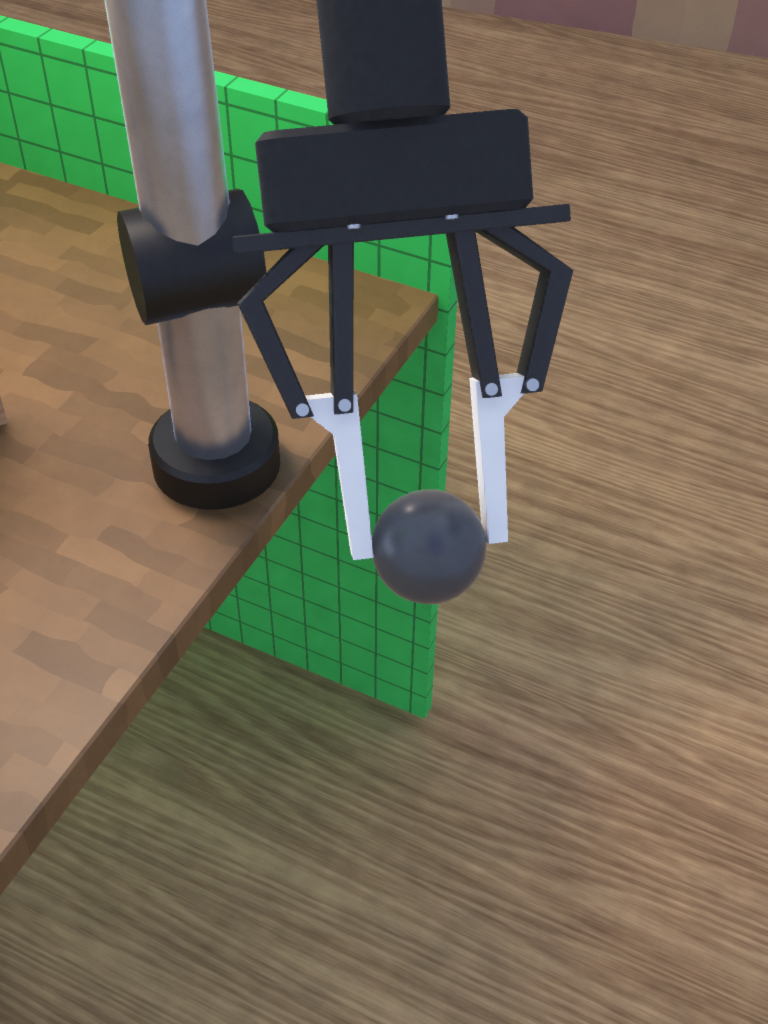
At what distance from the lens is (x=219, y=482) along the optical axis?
2.943 feet

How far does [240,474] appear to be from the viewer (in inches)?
35.47

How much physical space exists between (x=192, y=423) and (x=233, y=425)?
0.096ft

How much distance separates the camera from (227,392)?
0.869m

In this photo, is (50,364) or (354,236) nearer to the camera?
(354,236)

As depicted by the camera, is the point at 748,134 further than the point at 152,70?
Yes

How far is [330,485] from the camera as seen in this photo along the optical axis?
134.8 centimetres

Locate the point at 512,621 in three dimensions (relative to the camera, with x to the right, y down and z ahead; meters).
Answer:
(0.171, 0.146, 1.676)

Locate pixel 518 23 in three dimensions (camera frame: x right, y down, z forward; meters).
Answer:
(0.310, -1.125, 2.894)

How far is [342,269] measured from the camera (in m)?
0.434

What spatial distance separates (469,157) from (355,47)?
52mm

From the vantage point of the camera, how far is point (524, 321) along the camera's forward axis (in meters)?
2.125

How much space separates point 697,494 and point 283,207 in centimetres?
150.6

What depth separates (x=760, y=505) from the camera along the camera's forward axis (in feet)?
6.004

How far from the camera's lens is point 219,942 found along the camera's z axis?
1364mm

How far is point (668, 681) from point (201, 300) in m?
1.007

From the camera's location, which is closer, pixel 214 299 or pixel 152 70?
pixel 152 70
